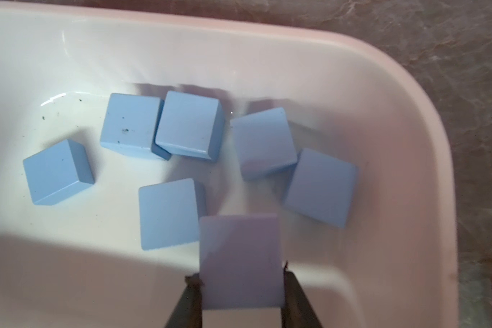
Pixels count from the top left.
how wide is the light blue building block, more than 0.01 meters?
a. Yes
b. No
a.
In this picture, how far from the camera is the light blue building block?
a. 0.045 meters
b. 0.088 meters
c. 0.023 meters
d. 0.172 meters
b.
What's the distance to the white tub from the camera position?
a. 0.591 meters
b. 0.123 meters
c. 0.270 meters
b.
